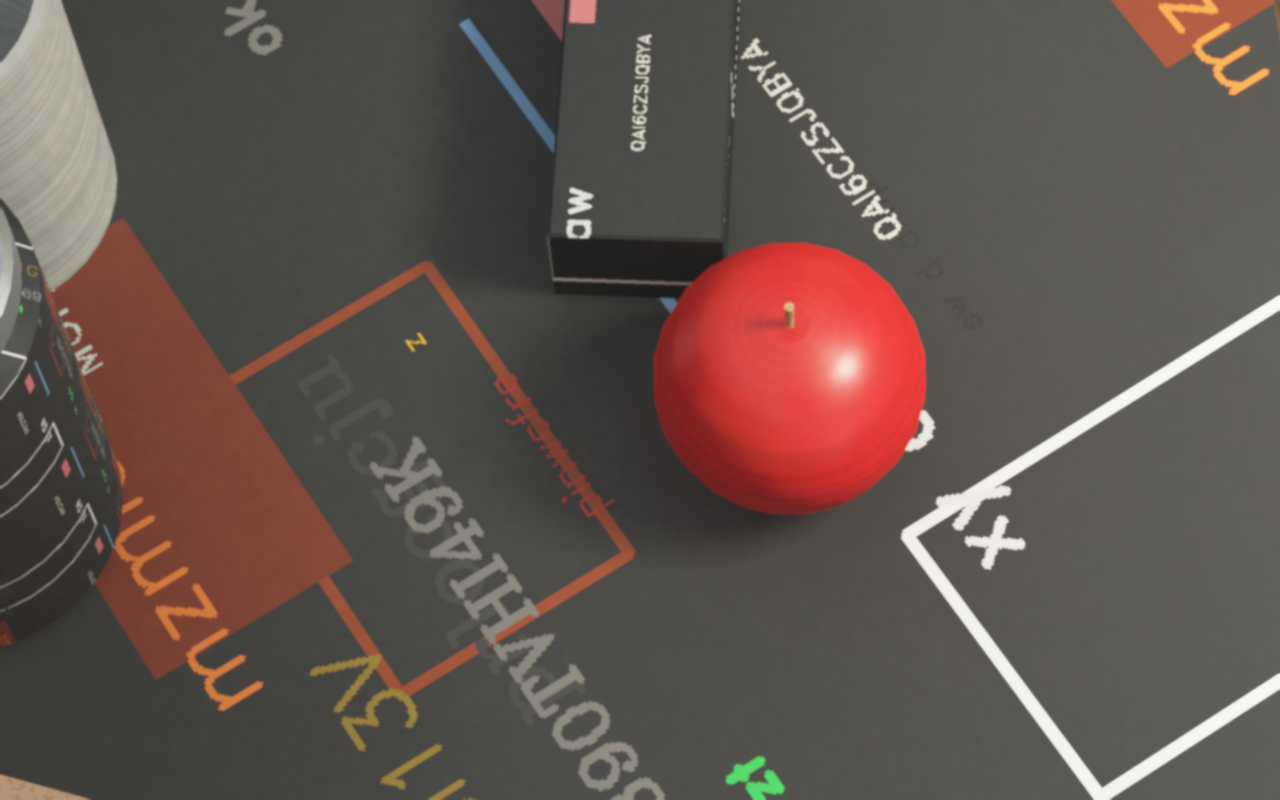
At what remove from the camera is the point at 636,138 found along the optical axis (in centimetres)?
103.9

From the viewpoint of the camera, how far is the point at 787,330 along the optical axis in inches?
38.64

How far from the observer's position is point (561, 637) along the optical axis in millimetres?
1020

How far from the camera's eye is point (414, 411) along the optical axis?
1.05 meters

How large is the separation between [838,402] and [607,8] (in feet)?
0.47

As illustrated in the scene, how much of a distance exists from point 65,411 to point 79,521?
4.7 cm

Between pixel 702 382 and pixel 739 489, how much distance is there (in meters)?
0.03

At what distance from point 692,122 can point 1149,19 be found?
0.14 meters

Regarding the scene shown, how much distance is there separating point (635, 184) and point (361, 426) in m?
0.10

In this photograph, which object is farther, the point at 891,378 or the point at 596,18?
the point at 596,18

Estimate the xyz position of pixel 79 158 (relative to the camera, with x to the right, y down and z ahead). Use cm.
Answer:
(-14.9, -6.4, 103.5)

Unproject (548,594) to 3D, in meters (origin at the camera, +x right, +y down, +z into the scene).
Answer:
(-0.024, 0.051, 1.025)

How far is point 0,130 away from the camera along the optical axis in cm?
98.7

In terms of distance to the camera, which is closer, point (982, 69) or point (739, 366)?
point (739, 366)

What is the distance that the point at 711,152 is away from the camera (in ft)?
3.40

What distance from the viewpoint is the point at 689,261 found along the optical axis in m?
1.04

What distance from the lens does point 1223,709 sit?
3.296 ft

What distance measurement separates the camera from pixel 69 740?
3.322 feet

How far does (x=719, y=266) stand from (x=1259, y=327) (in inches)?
6.08

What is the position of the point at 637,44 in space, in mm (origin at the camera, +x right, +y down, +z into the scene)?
(-1, -96, 1050)
